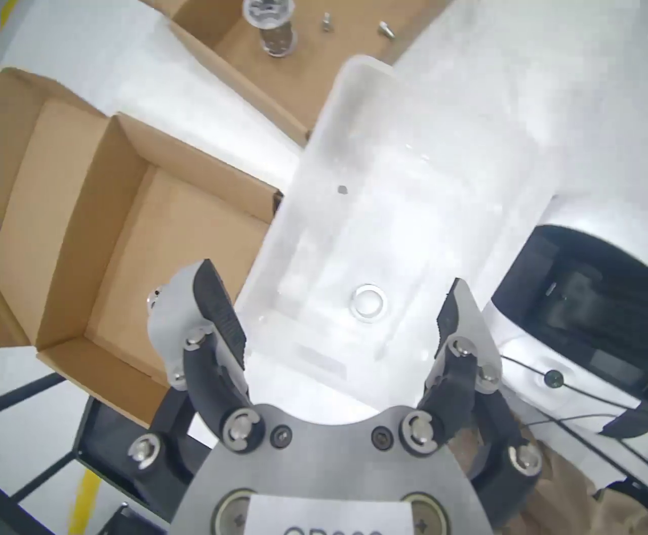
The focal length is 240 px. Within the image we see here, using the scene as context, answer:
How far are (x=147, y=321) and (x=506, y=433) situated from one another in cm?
41.1

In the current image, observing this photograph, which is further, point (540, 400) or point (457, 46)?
point (540, 400)

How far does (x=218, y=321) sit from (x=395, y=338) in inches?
11.07

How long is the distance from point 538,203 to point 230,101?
0.419 meters

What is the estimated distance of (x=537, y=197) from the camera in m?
0.298

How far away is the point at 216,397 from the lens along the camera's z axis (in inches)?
2.72

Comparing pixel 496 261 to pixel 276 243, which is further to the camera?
pixel 496 261

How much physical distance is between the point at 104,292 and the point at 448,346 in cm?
44.2

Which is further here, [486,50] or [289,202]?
[486,50]

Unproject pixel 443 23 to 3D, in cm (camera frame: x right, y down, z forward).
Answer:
(15.8, -31.7, 28.5)

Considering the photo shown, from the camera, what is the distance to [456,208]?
307 millimetres

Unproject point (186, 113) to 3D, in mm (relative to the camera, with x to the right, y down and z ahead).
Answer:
(-176, -204, 305)

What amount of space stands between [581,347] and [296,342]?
76.6 cm

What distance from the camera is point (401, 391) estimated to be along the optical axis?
0.332m

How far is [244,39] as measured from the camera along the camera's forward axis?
29.4 cm

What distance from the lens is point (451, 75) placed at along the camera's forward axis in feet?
0.956

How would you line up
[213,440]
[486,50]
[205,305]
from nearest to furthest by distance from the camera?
[205,305] < [486,50] < [213,440]

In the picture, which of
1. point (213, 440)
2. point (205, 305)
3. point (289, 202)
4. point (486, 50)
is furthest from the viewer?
point (213, 440)

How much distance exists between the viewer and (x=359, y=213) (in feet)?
1.026

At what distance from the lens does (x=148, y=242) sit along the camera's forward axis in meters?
0.329

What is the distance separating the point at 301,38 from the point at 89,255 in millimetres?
396

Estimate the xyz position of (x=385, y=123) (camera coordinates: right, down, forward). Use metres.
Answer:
(0.080, -0.182, 0.297)

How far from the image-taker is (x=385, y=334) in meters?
0.327
